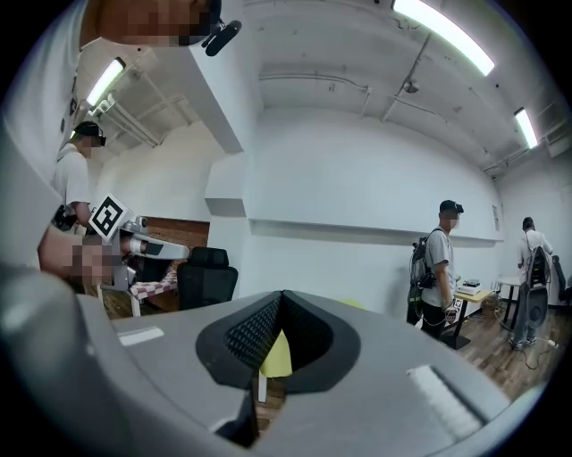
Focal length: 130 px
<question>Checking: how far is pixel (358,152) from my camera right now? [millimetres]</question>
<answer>1306 mm.</answer>
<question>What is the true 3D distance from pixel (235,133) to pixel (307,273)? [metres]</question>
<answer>1.484 m.</answer>
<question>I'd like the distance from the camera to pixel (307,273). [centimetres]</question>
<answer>130.6 cm.</answer>
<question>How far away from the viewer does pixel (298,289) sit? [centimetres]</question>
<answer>128.8 cm.</answer>
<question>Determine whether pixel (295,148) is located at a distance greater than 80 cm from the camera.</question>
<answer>Yep.</answer>
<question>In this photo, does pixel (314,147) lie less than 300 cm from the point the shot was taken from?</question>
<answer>Yep.</answer>
